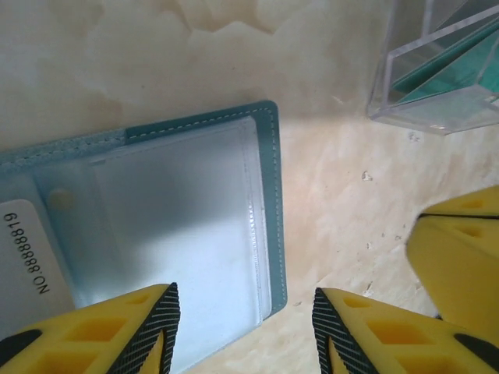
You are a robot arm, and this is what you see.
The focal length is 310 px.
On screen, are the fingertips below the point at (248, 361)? no
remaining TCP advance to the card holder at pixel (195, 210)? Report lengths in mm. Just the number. 24
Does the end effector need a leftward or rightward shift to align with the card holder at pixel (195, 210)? left
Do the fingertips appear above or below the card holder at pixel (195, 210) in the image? below
